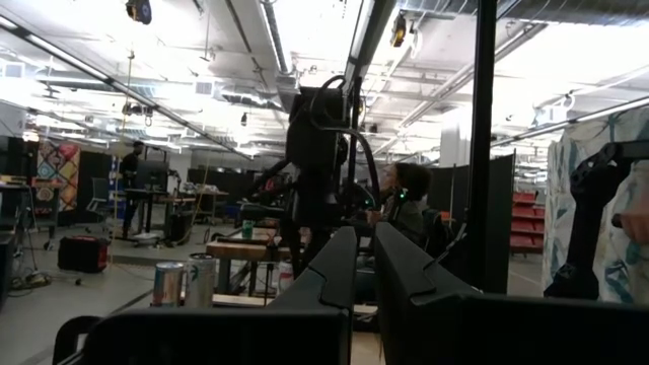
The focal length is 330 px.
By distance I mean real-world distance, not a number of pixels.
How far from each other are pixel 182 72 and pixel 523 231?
603.1 centimetres

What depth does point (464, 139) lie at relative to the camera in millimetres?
4912

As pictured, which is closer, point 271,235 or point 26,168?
point 271,235

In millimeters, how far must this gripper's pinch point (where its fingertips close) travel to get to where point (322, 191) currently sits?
289

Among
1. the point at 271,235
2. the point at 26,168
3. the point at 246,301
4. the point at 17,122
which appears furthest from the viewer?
the point at 17,122

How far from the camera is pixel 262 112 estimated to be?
5465 millimetres

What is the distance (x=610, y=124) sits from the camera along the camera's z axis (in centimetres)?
218.6

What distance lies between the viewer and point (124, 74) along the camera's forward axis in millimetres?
4998

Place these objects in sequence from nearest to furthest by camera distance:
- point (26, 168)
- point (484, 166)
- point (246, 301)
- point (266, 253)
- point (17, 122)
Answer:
point (484, 166)
point (246, 301)
point (266, 253)
point (26, 168)
point (17, 122)

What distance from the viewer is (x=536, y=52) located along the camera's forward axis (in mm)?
3567

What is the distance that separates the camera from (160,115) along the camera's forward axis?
17.677 ft

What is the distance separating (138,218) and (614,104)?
706.2cm

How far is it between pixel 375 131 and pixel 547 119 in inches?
96.93

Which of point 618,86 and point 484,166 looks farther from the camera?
point 618,86

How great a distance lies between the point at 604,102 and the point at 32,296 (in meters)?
6.843

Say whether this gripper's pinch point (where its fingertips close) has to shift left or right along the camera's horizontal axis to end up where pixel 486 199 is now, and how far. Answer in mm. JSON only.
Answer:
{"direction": "right", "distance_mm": 373}

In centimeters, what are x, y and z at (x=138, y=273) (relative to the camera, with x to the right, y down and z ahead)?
(-233.6, 109.1, 404.7)

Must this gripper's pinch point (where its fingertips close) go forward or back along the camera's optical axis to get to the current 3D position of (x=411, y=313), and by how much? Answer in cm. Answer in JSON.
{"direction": "back", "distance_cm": 4.6}

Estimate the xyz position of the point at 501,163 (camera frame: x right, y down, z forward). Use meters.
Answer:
(1.650, -0.205, 3.080)

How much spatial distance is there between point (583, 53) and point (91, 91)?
22.135 ft

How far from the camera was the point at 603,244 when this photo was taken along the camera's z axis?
2126 millimetres

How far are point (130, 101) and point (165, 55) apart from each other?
4.606 feet

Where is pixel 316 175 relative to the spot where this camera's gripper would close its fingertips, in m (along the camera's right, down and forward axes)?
(-0.022, -0.031, 0.286)

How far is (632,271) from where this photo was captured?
6.250 ft

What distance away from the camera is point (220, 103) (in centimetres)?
542.7

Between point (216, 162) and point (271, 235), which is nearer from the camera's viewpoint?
point (271, 235)

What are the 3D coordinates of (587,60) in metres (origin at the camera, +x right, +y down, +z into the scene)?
(2.945, -1.411, 3.659)
